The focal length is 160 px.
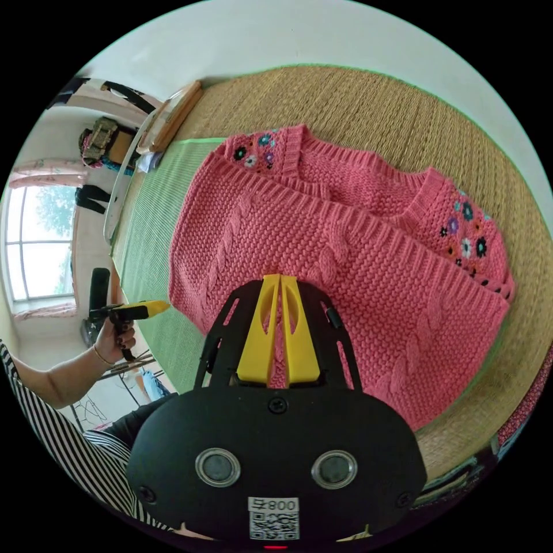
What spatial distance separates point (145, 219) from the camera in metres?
0.528

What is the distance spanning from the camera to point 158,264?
47.2 cm

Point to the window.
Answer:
(34, 242)

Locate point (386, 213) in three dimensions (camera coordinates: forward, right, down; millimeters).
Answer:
(190, 153, -97)

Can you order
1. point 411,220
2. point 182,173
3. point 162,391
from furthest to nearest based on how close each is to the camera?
point 162,391, point 182,173, point 411,220

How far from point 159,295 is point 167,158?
0.547 metres

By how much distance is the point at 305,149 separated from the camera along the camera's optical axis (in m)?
0.224

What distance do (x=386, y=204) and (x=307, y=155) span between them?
0.152m

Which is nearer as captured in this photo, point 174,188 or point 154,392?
point 174,188

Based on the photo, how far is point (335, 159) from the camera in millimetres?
207

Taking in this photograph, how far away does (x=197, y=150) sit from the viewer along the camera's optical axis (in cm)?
35.9

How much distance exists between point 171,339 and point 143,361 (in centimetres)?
155.8

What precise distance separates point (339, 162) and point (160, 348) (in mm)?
782

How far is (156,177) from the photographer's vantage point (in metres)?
0.487

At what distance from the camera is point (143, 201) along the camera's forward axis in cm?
54.4

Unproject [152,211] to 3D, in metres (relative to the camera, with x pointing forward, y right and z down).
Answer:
(0.495, -0.508, -0.281)

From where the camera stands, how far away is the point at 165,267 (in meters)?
0.449

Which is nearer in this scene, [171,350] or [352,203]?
[352,203]
